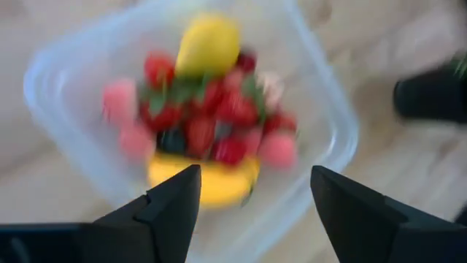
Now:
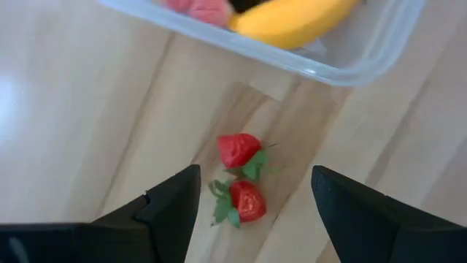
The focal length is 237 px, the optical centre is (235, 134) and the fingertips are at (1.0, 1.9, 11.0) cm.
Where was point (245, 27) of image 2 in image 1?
[154, 174]
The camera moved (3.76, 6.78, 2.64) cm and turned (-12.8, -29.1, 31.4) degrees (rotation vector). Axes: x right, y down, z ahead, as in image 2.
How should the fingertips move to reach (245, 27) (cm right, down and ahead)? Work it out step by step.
Match in image 1: (154, 174)
Lens distortion: small
Corrected for the turn = (154, 174) rotated by (12.8, 29.1, -31.4) degrees = (290, 124)
Shift in y = 124 - 27 = 97 px
Pixels from centre = 124 - 134 = -10 px
Depth = (focal length * move down - pixels from centre * move ahead) / shift = (237 * 6.78 - (-10) * 2.64) / 97 = (1606.86 - (-26.4)) / 97 = 1633.26 / 97 = 16.8 cm
Right of the camera = (x - centre x) * depth / focal length = (245 - 235) * 16.8 / 237 = 0.7 cm
Down from the camera = (y - centre y) * depth / focal length = (27 - 134) * 16.8 / 237 = -7.6 cm
From the fingertips = (right, down, depth) - fingertips = (0.7, -7.6, 16.8) - (1.0, 1.9, 11.0) = (-0.3, -9.5, 5.8) cm
Would closing now pinch that exact spot? no
